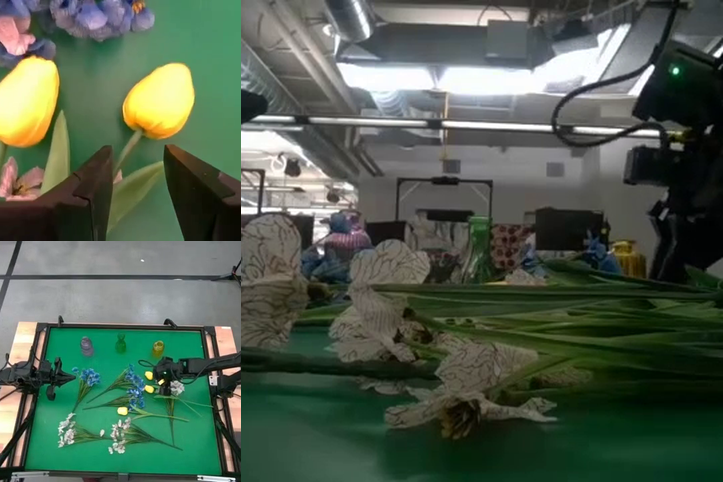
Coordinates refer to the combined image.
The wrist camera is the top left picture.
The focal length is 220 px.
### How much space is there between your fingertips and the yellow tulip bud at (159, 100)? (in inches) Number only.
1.3

